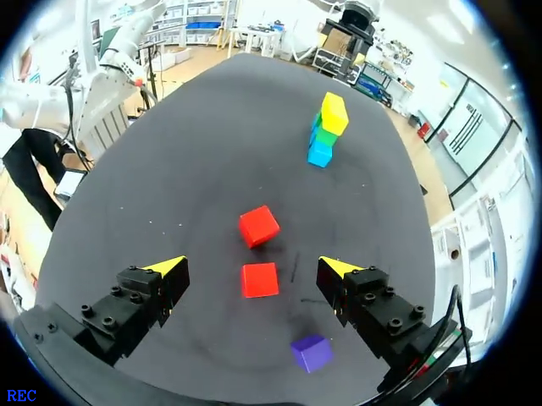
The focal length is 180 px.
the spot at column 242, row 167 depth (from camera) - 0.246 metres.
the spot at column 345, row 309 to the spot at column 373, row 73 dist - 4.722 metres.
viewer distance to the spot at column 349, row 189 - 0.266 metres.
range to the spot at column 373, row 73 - 2.741 metres.
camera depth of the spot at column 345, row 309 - 0.064 metres.
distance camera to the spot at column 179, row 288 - 0.088 metres.
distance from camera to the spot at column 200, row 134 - 0.269 metres.
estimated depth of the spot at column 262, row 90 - 0.392 metres.
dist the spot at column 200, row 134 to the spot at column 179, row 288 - 0.245 metres.
